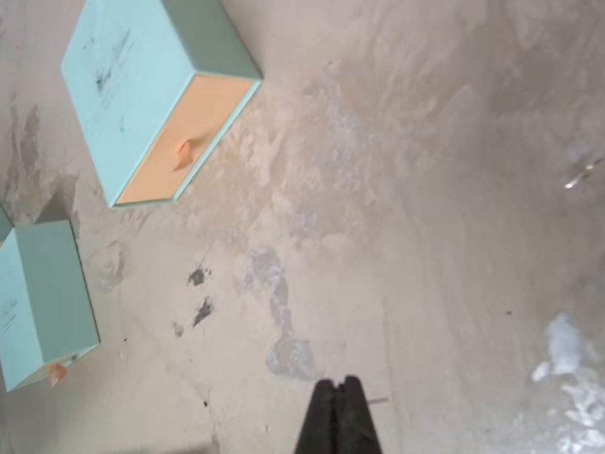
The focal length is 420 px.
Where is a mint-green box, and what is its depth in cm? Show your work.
Location: (44, 322)
Endpoints: (18, 226), (53, 365)
Apparent span = sqrt((53 - 18)^2 + (365 - 226)^2) = 143 px
Physical span ≈ 9.4 cm
Depth = focal length * physical span / apparent span = 420 * 9.4 / 143 = 27.6 cm
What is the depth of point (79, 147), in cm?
31.5
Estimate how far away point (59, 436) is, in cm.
36.6
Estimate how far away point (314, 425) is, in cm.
7.9
